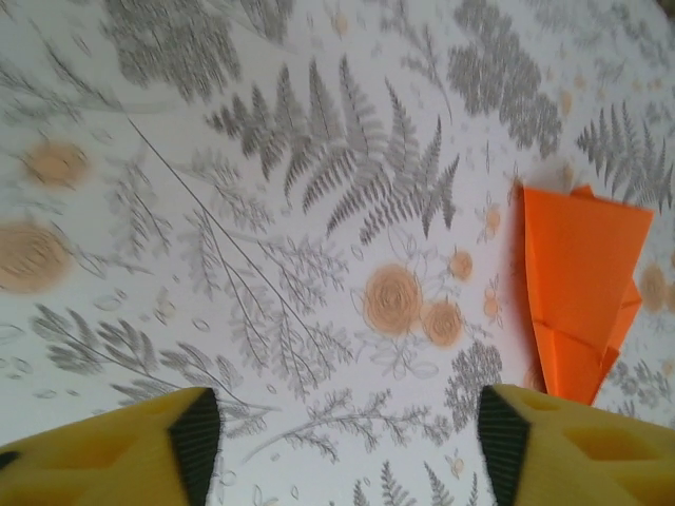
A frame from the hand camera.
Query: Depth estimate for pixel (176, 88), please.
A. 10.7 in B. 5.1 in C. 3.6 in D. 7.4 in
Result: D.
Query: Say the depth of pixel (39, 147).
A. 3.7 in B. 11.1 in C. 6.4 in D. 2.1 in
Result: C.
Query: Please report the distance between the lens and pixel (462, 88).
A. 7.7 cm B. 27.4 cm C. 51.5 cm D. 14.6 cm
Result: B.
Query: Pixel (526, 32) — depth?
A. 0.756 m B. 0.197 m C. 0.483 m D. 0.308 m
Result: D.
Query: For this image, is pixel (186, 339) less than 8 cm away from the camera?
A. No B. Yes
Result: A.
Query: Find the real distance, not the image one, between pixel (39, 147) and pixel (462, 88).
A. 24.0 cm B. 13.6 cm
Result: A.
